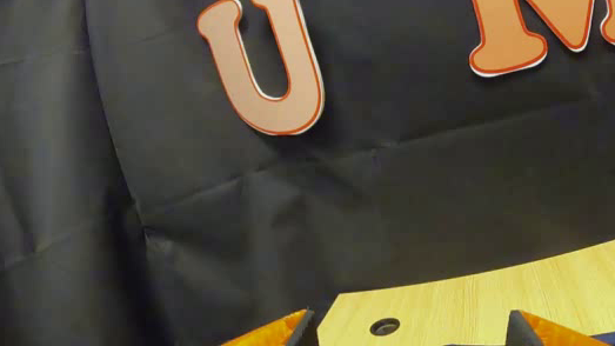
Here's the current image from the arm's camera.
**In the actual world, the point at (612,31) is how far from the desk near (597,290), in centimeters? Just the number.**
46.9

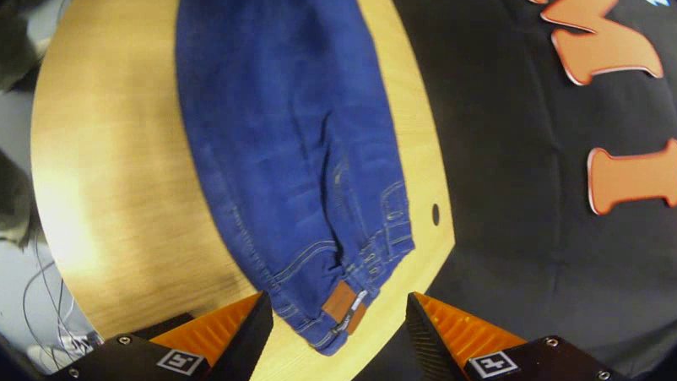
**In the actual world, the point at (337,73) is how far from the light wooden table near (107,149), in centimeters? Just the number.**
26.6

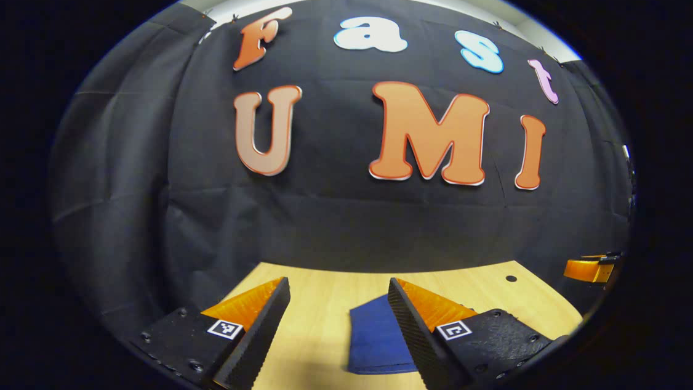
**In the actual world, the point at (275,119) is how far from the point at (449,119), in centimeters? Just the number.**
38.2

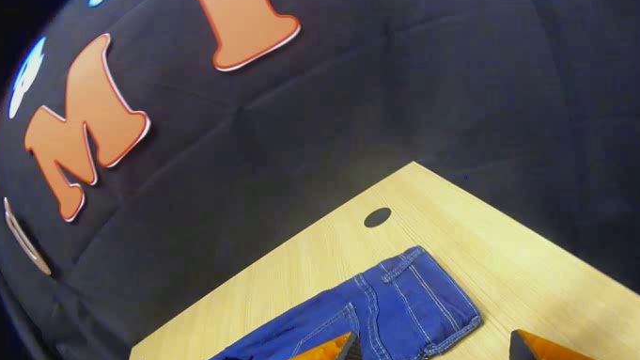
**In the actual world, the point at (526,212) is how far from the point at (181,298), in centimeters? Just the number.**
84.1

